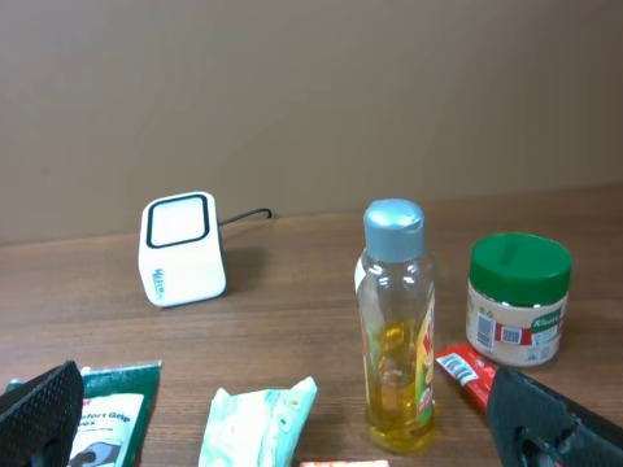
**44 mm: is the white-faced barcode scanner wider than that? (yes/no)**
yes

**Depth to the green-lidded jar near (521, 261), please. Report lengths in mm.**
293 mm

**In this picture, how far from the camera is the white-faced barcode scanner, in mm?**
447 mm

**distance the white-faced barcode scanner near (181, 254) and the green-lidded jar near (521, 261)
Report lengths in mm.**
316 mm

